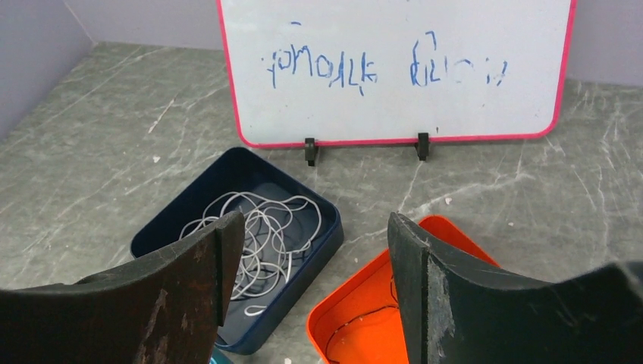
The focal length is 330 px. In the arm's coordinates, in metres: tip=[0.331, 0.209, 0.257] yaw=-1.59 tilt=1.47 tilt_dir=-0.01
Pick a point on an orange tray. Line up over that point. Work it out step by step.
Orange tray: pixel (353, 324)
Going straight down, the gripper lands at: (348, 326)
Error right in the image: about 0.006 m
Error up in the image: about 0.002 m
Image right, in the arm's axes = (cos(yaw), sin(yaw)) = (cos(-1.59), sin(-1.59)) = (-0.019, -1.000)
Image up, in the arm's axes = (-sin(yaw), cos(yaw)) = (1.000, -0.019)
Move = error right * image right + error up * image up = 0.006 * (-0.019, -1.000) + 0.002 * (1.000, -0.019) = (0.002, -0.006) m
Goal = tip + move = (0.331, 0.209) + (0.002, -0.006) = (0.333, 0.203) m
Length of the move = sqrt(0.002^2 + (-0.006)^2) = 0.006 m
Lined up before moving (within 0.02 m)? 0.006 < 0.02, so yes
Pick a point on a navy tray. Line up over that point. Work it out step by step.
Navy tray: pixel (239, 172)
Going straight down, the gripper lands at: (348, 326)
Error right in the image: about -0.148 m
Error up in the image: about 0.204 m
Image right, in the arm's axes = (cos(yaw), sin(yaw)) = (cos(-1.59), sin(-1.59)) = (-0.019, -1.000)
Image up, in the arm's axes = (-sin(yaw), cos(yaw)) = (1.000, -0.019)
Move = error right * image right + error up * image up = -0.148 * (-0.019, -1.000) + 0.204 * (1.000, -0.019) = (0.207, 0.144) m
Goal = tip + move = (0.331, 0.209) + (0.207, 0.144) = (0.538, 0.353) m
Length of the move = sqrt(0.207^2 + 0.144^2) = 0.252 m
Lined up before moving (within 0.02 m)? 0.252 >= 0.02, so no
